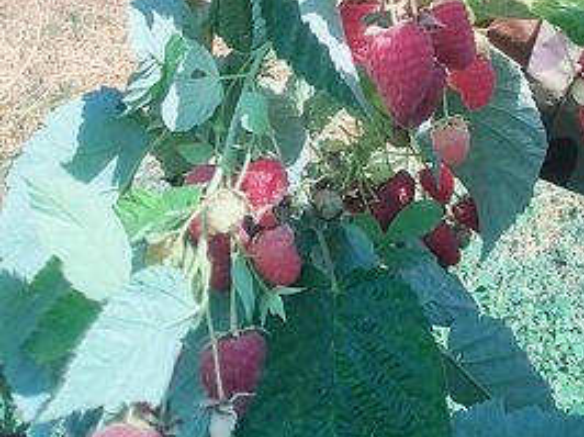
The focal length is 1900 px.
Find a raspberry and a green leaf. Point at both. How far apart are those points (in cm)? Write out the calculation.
Raspberry: at (402, 66), depth ~ 48.5 cm
Green leaf: at (503, 150), depth ~ 58.1 cm
Difference in the image plane ~ 4.4 cm
Depth difference = 58.1 - 48.5 = 9.6 cm
Total distance = sqrt(difference in the image plane**2 + depth difference**2) = sqrt(4.4**2 + 9.6**2) = 10.6 cm
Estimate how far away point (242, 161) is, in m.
0.512
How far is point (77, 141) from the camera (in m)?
0.516
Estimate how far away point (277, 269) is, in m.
0.486
